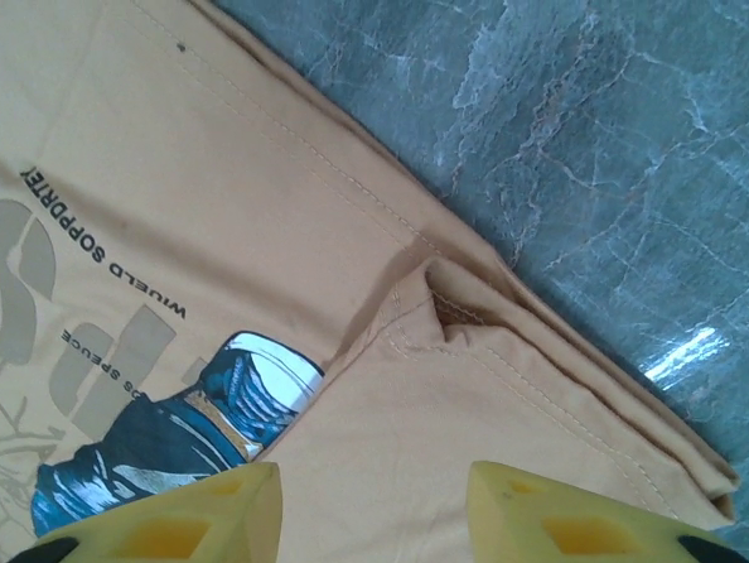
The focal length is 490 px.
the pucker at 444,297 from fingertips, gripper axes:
Right 2.1 cm, up 0.9 cm, forward 6.4 cm
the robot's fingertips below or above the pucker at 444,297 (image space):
Below
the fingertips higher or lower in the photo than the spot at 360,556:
Higher
